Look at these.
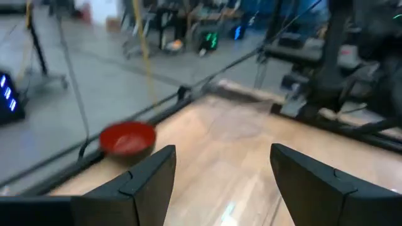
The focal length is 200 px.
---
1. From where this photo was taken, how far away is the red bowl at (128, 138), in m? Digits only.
0.438
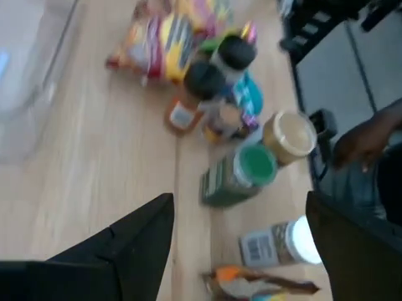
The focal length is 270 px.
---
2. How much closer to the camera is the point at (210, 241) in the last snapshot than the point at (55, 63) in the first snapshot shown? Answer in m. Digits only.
2.886
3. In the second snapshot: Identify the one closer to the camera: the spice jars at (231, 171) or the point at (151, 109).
spice jars at (231, 171)
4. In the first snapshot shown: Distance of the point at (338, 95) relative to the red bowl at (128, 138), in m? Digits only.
0.586
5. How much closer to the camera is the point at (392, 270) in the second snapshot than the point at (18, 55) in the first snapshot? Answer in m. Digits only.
2.658
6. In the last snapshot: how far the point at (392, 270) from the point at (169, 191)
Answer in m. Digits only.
0.282
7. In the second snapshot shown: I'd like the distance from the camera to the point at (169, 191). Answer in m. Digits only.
0.329
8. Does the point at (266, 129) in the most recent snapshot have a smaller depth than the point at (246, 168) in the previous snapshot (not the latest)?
yep
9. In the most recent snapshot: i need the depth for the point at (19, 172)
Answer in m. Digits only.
0.276
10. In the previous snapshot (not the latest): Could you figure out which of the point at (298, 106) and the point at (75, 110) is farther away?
point at (75, 110)
